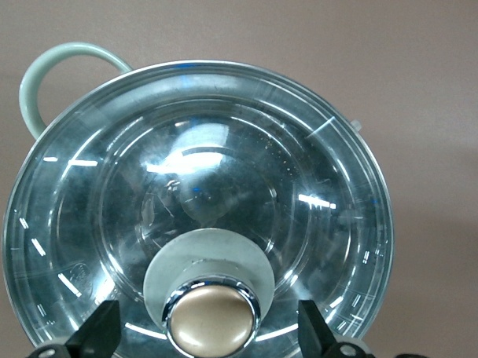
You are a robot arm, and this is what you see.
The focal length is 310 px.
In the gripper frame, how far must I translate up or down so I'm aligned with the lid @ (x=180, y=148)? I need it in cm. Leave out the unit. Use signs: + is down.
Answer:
-8.8
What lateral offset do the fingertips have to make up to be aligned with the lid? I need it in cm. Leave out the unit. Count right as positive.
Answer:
-2.4
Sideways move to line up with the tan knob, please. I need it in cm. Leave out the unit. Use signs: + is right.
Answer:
0.3
